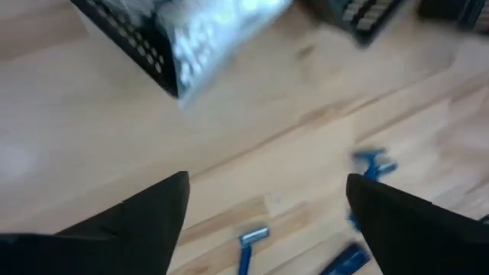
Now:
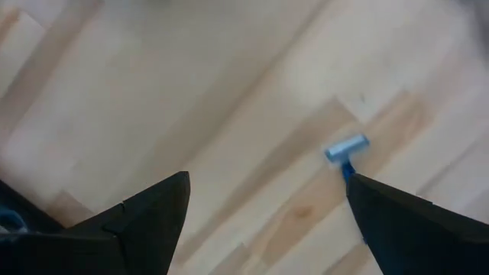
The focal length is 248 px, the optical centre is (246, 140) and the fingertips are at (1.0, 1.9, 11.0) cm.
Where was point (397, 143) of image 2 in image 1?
[283, 234]
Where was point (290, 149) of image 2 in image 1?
[214, 224]
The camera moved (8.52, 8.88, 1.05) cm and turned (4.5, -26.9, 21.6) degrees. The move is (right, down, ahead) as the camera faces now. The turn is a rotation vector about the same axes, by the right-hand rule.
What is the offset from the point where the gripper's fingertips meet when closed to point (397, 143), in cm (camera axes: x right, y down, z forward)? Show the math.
Match in image 1: (283, 234)
Lens distortion: small
With the camera's turn undone = (283, 234) rotated by (-4.5, 26.9, -21.6) degrees = (475, 232)
Shift in y = 232 − 143 = 89 px
Pixels from centre = 232 − 140 = 92 px
Depth = (focal length × move down − pixels from centre × move ahead) / shift = (248 × 8.88 − 92 × 1.05) / 89 = (2202.24 − 96.6) / 89 = 2105.64 / 89 = 23.7 cm
Right of the camera = (x − centre x) × depth / focal length = (397 − 246) × 23.7 / 248 = 14.4 cm
Down from the camera = (y − centre y) × depth / focal length = (143 − 140) × 23.7 / 248 = 0.3 cm
Offset = (right, down, depth) − fingertips = (14.4, 0.3, 23.7) − (1.0, 1.9, 11.0) = (13.4, -1.6, 12.7) cm
If I closed now, would that point be between the fingertips? no
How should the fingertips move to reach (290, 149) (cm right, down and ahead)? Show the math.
Match in image 1: (214, 224)
Lens distortion: small
With the camera's turn undone = (214, 224) rotated by (-4.5, 26.9, -21.6) degrees = (375, 238)
Shift in y = 238 − 149 = 89 px
Pixels from centre = 238 − 140 = 98 px
Depth = (focal length × move down − pixels from centre × move ahead) / shift = (248 × 8.88 − 98 × 1.05) / 89 = (2202.24 − 102.9) / 89 = 2099.34 / 89 = 23.6 cm
Right of the camera = (x − centre x) × depth / focal length = (290 − 246) × 23.6 / 248 = 4.2 cm
Down from the camera = (y − centre y) × depth / focal length = (149 − 140) × 23.6 / 248 = 0.9 cm
Offset = (right, down, depth) − fingertips = (4.2, 0.9, 23.6) − (1.0, 1.9, 11.0) = (3.2, -1.0, 12.6) cm
If I closed now, would that point be between the fingertips? no
